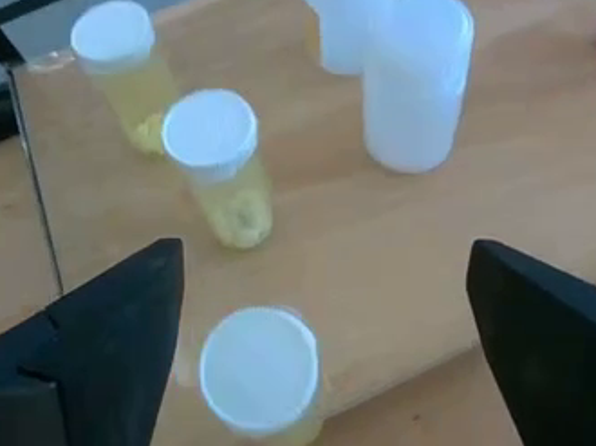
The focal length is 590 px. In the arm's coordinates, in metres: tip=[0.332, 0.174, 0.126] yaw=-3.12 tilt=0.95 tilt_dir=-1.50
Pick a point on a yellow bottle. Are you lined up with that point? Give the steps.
Yellow bottle: pixel (260, 372)
Where the gripper would land if it went straight down: (324, 393)
Gap right in the picture ≈ -0.014 m
Gap up in the picture ≈ -0.010 m (as if seen from straight overhead; perspective puts the point's pixel above the landing spot)
Picture right, in the arm's axes = (cos(yaw), sin(yaw)) = (cos(-3.12), sin(-3.12)) = (-1.000, -0.022)
Picture up, in the arm's axes = (-sin(yaw), cos(yaw)) = (0.022, -1.000)
Move = gap right × picture right + gap up × picture up = -0.014 × (-1.000, -0.022) + (-0.010) × (0.022, -1.000) = (0.014, 0.010) m
New position = tip + move = (0.332, 0.174) + (0.014, 0.010) = (0.346, 0.184) m
Length of the move = √(0.014² + 0.010²) = 0.017 m
Lined up (within 0.02 m)? 0.017 < 0.02, so yes
